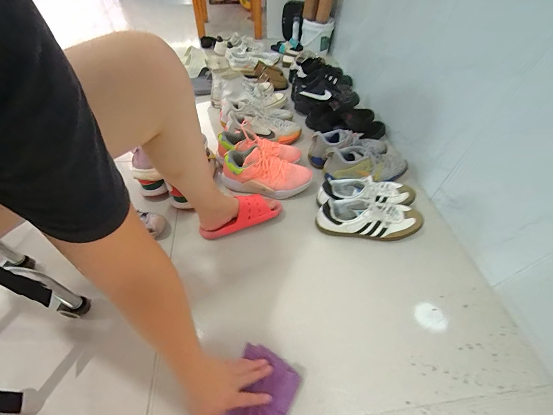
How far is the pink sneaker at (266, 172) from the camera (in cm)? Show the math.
Edges: (222, 164), (311, 180)
Real size across the line of sight ≈ 29.3 cm
Size in the image = √((311 − 222)² + (180 − 164)²) = 90 px
Focal length ≈ 260 px
Distance from the camera = focal length × real size ÷ size in the image = 260 × 29.3 ÷ 90 = 84.6 cm
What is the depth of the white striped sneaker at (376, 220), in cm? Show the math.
Edges: (316, 213), (423, 225)
Real size across the line of sight ≈ 31.1 cm
Size in the image = √((423 − 316)² + (225 − 213)²) = 108 px
Distance from the camera = focal length × real size ÷ size in the image = 260 × 31.1 ÷ 108 = 74.9 cm
